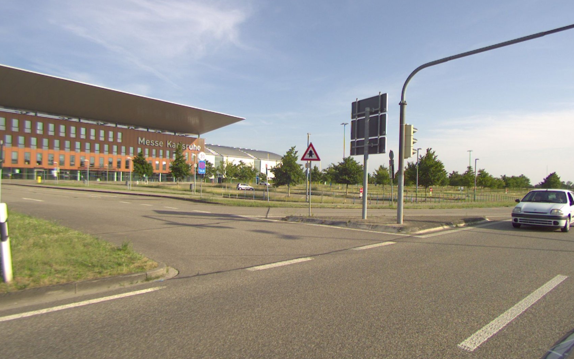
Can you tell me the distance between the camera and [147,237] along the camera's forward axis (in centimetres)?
903

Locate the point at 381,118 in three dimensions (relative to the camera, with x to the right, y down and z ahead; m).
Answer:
(3.62, -2.24, 13.04)

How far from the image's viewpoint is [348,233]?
1008cm

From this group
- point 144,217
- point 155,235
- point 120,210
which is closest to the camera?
point 155,235

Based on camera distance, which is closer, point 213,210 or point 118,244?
point 118,244

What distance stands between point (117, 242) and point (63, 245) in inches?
58.5

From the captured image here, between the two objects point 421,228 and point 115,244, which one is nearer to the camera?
point 115,244

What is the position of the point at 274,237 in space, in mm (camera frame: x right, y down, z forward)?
(-332, 1533, 9221)

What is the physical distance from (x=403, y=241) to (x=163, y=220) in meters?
8.71

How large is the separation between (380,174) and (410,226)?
68820 mm

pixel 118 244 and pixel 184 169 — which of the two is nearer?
pixel 118 244

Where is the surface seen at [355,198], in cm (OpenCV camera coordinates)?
(1126, 296, 5545)

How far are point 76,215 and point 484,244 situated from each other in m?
14.6

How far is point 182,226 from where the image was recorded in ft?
37.0

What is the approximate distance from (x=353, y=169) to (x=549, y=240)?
5345cm

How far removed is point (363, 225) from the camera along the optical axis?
11792 millimetres

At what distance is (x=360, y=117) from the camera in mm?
14096

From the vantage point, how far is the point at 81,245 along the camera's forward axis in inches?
268

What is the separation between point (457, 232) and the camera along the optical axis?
34.4 feet

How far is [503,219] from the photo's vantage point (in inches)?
560

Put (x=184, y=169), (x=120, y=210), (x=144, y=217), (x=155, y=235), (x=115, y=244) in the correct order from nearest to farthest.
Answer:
(x=115, y=244) → (x=155, y=235) → (x=144, y=217) → (x=120, y=210) → (x=184, y=169)

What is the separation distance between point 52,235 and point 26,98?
9376 cm

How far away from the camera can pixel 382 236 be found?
31.9ft
